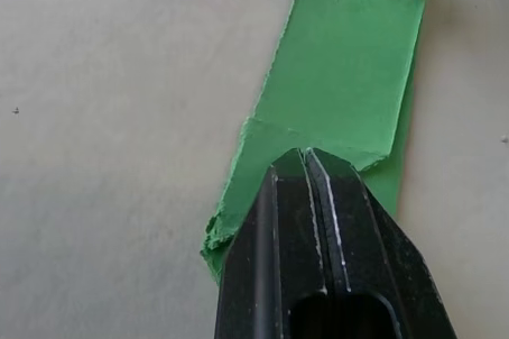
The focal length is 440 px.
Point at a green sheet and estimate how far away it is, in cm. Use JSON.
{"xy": [335, 95], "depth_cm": 11.5}
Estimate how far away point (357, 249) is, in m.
0.065
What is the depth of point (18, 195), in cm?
9.6
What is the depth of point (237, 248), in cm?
7.0
